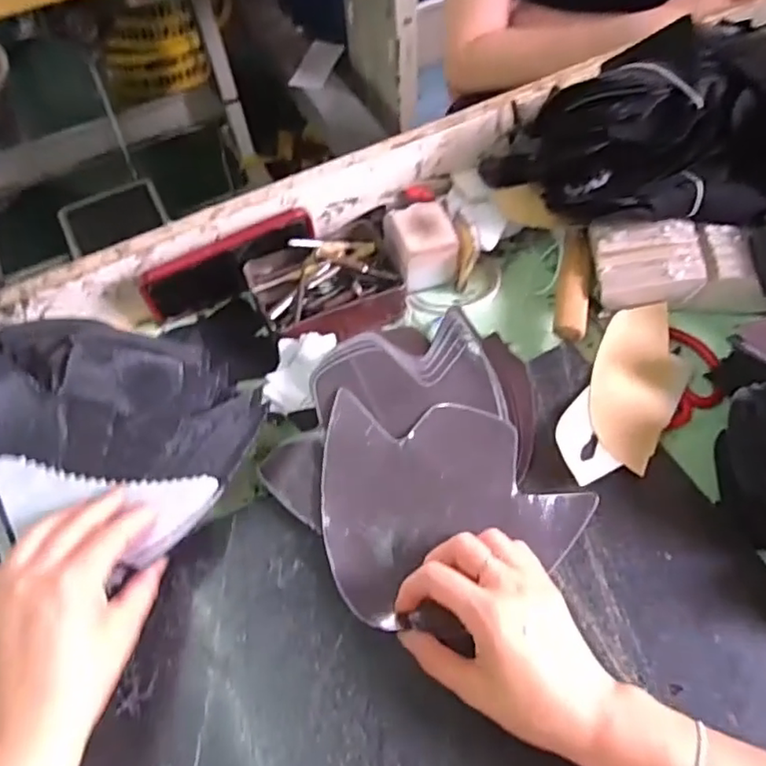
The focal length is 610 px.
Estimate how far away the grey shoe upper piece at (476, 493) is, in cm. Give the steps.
Edge pixels: (321, 506), (598, 506)
Actual size ≈ 19.6 cm
Apparent size = 598 - 321 = 277 px
Distance = focal length * actual size / apparent size = 610 * 19.6 / 277 = 43.2 cm
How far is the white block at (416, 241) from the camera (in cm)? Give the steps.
Edge pixels: (410, 205), (437, 286)
Actual size ≈ 7.8 cm
Apparent size = sqrt((437 - 410)^2 + (286 - 205)^2) = 85 px
Distance = focal length * actual size / apparent size = 610 * 7.8 / 85 = 56.0 cm
